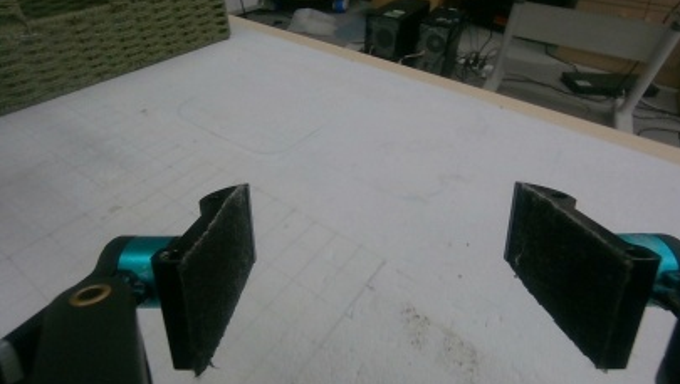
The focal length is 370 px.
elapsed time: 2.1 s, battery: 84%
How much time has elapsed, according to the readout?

The elapsed time is 2.1 s.

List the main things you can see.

Gripper fingers, white tabletop, woven item, chair, dark boxy equipment, cables

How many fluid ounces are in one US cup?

8 fluid ounces

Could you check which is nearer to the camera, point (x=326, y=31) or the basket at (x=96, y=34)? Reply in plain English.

Comparing how far point (x=326, y=31) and the basket at (x=96, y=34) are from the camera, the nearer is the basket at (x=96, y=34).

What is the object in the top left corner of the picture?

A green woven basket

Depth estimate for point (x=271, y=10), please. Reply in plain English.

The range from the camera to point (x=271, y=10) is 274.8 cm.

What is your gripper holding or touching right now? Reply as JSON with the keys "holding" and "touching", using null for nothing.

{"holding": null, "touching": null}

